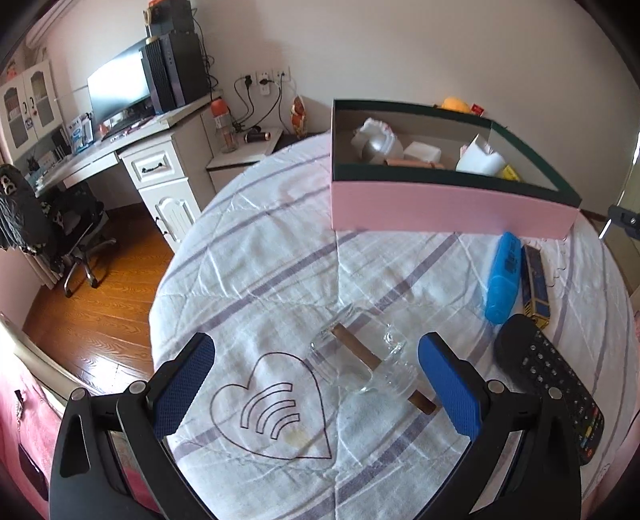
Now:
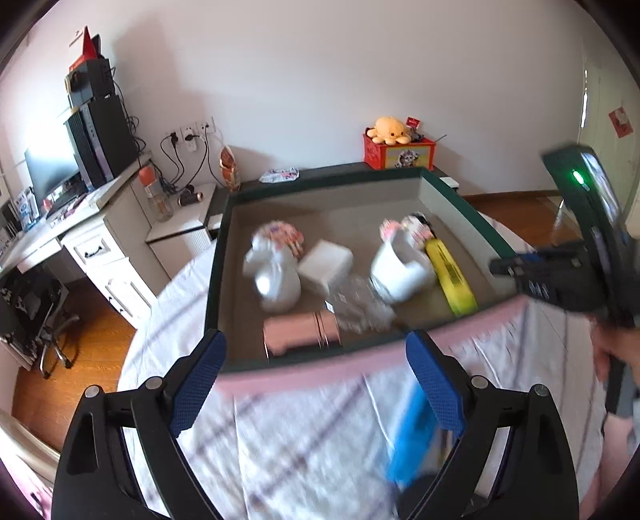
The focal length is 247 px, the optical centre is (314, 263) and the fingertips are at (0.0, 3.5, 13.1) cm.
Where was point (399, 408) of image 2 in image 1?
[487, 259]
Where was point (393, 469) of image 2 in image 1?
[488, 309]
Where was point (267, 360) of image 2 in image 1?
[386, 167]
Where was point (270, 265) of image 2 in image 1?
[383, 134]
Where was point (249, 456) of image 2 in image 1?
[350, 275]
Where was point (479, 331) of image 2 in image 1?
[541, 231]
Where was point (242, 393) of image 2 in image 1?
[345, 226]
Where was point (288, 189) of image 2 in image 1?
[383, 107]
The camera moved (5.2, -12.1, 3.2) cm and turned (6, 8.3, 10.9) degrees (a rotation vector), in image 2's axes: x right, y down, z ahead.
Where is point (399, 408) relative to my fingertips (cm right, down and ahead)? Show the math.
Same point in image 1: (487, 259)
Lens distortion: too large to triangulate
Depth ≈ 15.7 cm
Right of the camera ≈ 6.5 cm
Down from the camera ≈ 11.1 cm
Offset = (right, down, depth) - fingertips = (6.5, 11.1, 15.7) - (0.0, 3.5, 13.1) = (6.5, 7.6, 2.6) cm
Is that point where the fingertips would close? no
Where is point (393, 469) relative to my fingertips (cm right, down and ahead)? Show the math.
Same point in image 1: (488, 309)
Lens distortion: too large to triangulate
Depth ≈ 11.6 cm
Right of the camera ≈ 5.3 cm
Down from the camera ≈ 13.8 cm
Offset = (right, down, depth) - fingertips = (5.3, 13.8, 11.6) - (0.0, 3.5, 13.1) = (5.3, 10.3, -1.5) cm
Is that point where the fingertips would close? no
